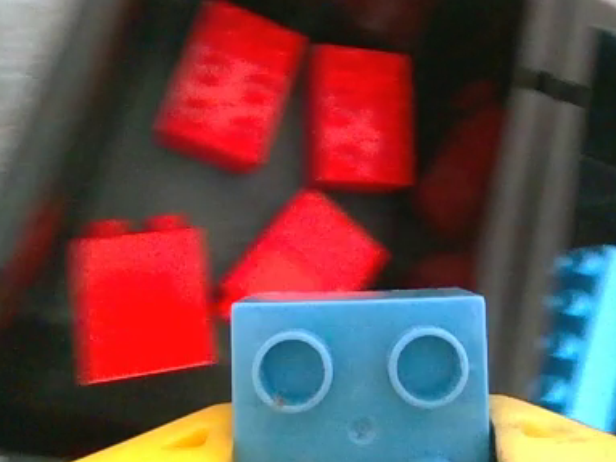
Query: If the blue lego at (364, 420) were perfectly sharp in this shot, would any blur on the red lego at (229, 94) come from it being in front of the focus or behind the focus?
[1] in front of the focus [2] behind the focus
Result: 2
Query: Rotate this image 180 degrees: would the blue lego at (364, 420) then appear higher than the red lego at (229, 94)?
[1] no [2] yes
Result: 2
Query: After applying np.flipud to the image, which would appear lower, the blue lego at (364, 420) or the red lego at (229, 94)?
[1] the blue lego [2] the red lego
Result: 2
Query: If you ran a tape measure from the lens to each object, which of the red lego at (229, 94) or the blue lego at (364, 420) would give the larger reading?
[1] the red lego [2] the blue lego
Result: 1
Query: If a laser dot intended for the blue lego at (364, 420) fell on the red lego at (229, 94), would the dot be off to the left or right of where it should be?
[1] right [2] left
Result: 2
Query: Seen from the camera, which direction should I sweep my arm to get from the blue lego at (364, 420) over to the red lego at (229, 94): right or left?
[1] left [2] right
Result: 1
